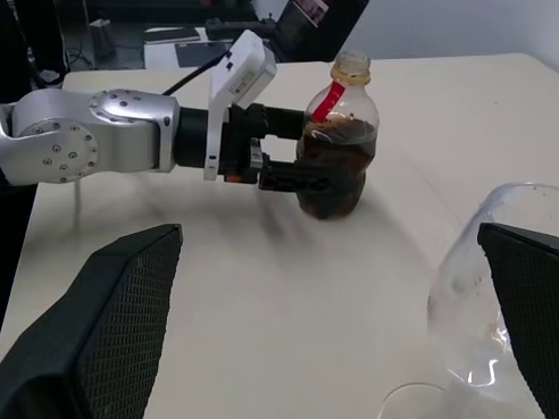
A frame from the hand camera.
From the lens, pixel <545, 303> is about 7.8 cm away.
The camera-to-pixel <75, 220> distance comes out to 39.2 cm.
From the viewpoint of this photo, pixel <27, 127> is 30.2 cm away.
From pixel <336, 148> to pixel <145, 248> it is 30.4 cm.
